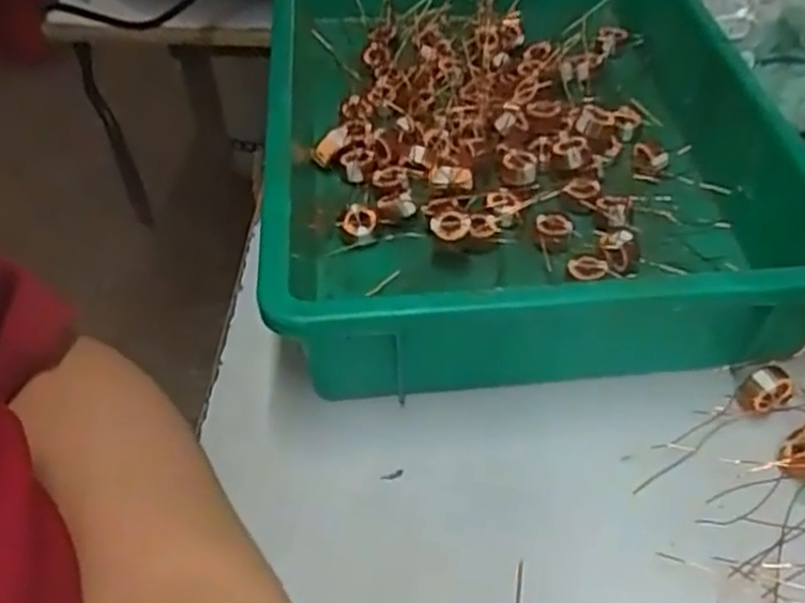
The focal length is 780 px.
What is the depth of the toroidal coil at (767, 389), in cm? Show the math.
Endpoints: (735, 394), (793, 394)
True span ≈ 2.9 cm
Span in the image = 793 - 735 = 58 px
Distance from the camera = focal length × true span / span in the image = 780 × 2.9 / 58 = 39.0 cm
